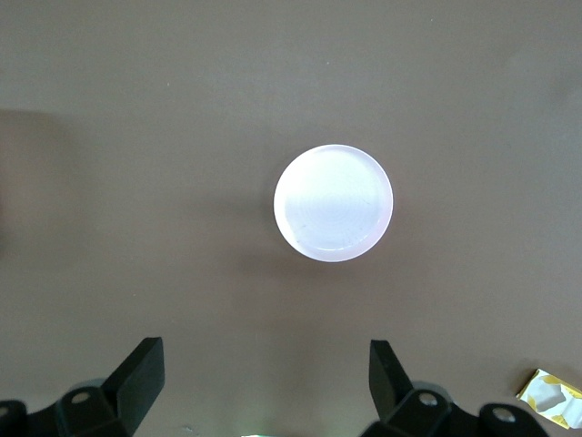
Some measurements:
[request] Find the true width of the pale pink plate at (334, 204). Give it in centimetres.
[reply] About 18.7 centimetres
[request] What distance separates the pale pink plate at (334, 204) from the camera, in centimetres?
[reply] About 56.4 centimetres
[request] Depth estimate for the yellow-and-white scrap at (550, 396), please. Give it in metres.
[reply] About 0.631 metres
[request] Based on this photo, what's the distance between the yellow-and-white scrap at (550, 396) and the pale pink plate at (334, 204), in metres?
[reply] About 0.532 metres
